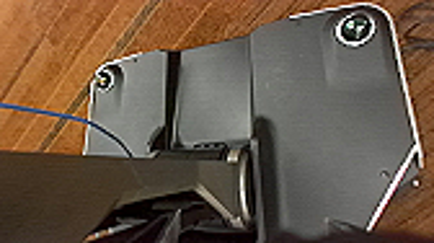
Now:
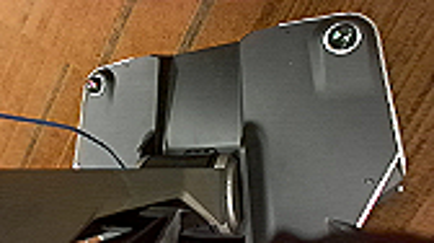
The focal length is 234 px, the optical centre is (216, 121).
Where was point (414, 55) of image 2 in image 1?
out of view
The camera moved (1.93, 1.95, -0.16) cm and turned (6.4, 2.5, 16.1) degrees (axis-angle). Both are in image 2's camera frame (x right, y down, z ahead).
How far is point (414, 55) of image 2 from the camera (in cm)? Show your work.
In image 1: out of view, so can't triangulate
Depth by eye ~ 56.6 cm
